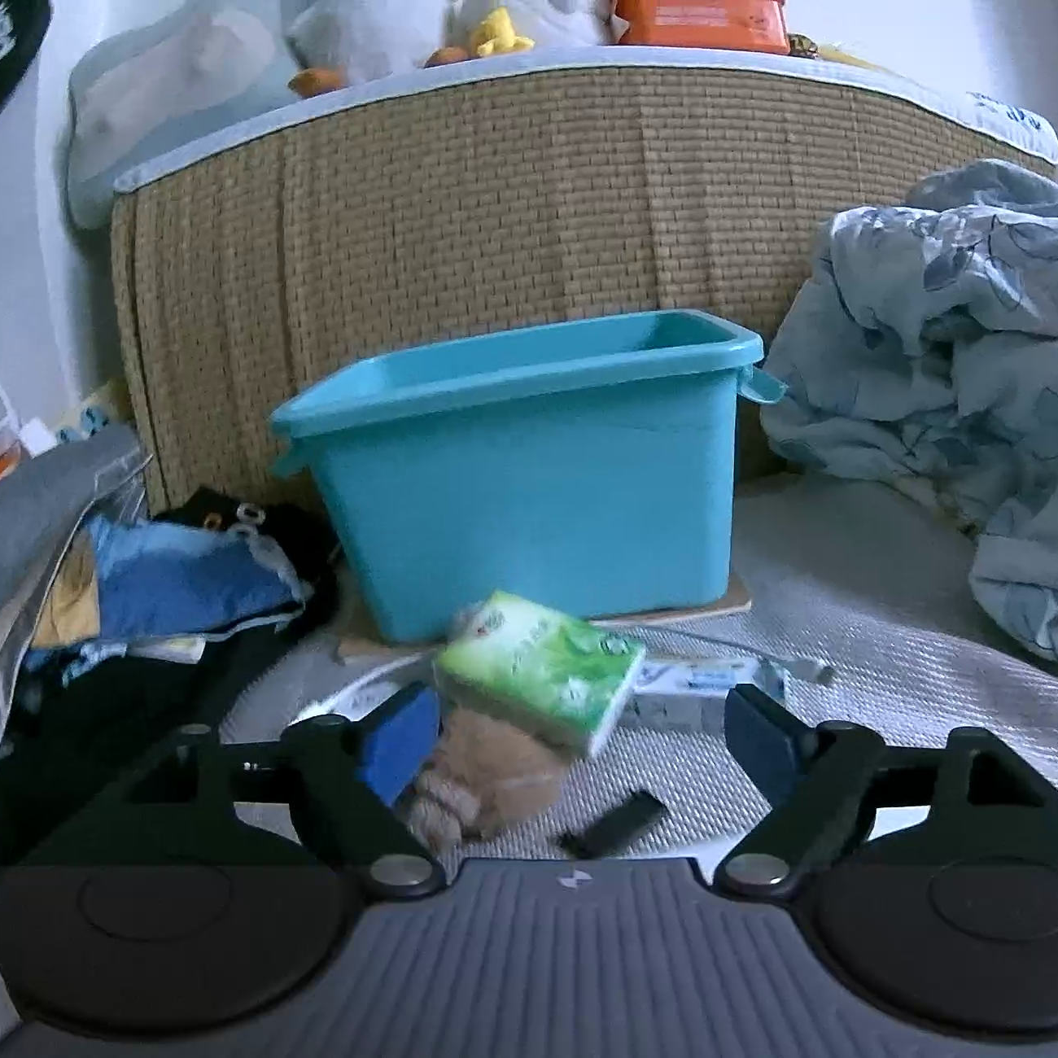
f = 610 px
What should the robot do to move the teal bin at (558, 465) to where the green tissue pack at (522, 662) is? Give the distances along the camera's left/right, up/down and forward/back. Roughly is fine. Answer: 12 millimeters left / 87 millimeters down / 64 millimeters back
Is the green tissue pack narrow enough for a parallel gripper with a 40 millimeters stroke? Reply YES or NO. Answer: NO
